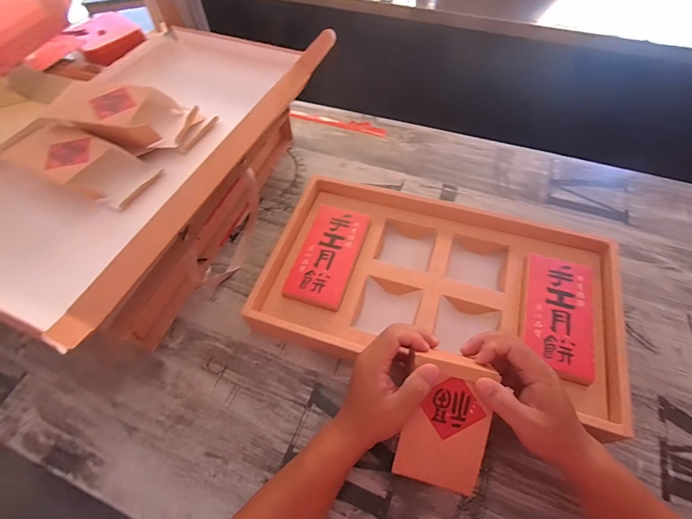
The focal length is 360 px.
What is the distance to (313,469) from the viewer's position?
35.6 centimetres

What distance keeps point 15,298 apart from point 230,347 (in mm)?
252

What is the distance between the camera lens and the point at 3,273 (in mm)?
414

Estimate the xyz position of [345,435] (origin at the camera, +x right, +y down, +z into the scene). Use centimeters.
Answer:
(-0.1, 17.9, 36.5)

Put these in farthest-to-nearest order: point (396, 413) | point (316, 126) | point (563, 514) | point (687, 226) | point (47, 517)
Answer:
point (47, 517)
point (316, 126)
point (687, 226)
point (563, 514)
point (396, 413)

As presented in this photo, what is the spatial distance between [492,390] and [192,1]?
4.565 ft

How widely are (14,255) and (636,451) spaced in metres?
0.791

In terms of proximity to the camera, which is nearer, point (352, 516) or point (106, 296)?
point (106, 296)

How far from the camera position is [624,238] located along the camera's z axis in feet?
1.987

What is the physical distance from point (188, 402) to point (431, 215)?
1.496 feet

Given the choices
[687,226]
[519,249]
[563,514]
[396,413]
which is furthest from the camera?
[687,226]

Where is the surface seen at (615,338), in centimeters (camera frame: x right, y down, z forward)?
(34.0, 9.9, 45.2)

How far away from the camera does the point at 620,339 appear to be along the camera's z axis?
1.467 feet

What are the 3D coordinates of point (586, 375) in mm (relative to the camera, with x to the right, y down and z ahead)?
(293, 142, 436)

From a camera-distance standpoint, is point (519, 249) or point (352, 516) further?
point (519, 249)

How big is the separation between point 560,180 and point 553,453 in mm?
524

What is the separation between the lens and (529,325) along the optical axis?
1.553 ft

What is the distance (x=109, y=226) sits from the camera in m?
0.515

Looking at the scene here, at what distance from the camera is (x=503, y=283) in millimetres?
531

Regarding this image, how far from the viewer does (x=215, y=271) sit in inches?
23.51

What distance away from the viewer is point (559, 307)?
18.90 inches

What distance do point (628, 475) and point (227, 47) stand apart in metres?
0.826

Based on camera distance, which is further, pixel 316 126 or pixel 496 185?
pixel 316 126
